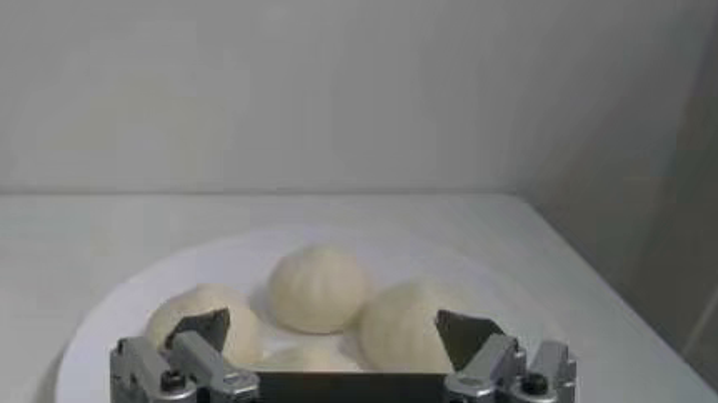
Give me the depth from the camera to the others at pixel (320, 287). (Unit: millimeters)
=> 374 millimetres
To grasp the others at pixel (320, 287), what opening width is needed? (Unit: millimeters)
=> 74 millimetres
